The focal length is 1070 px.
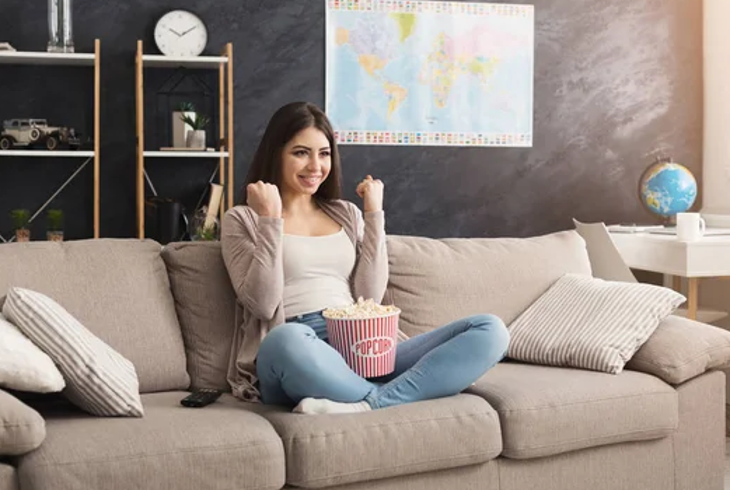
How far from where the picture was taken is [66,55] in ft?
13.7

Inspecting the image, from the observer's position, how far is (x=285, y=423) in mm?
2480

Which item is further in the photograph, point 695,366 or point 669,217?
point 669,217

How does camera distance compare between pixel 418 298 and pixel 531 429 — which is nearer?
pixel 531 429

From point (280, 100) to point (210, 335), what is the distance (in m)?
1.85

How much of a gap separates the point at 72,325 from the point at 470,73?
2756 millimetres

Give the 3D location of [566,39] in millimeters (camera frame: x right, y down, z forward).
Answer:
(927, -943, 4887)

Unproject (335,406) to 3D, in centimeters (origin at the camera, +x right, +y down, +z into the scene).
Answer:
(-7, 39, 256)

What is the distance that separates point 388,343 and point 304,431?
1.31 feet

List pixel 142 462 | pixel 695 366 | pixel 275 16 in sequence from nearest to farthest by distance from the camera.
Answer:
1. pixel 142 462
2. pixel 695 366
3. pixel 275 16

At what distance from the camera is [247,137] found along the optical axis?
4.61 m

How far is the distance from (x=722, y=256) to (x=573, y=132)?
1.21 meters

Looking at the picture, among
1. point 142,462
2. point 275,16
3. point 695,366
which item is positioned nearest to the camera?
point 142,462

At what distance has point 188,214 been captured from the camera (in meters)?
4.50

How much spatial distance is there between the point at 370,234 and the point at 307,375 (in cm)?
67

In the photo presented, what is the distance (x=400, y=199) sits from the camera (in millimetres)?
4760

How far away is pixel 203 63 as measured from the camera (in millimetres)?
4417

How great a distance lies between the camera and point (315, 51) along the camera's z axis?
463 centimetres

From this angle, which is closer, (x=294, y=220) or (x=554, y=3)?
(x=294, y=220)

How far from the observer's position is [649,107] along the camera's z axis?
16.4 ft

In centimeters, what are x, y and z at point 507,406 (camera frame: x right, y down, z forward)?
(36, 41, 267)

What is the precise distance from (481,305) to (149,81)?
1.97 metres

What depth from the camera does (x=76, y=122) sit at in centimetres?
445
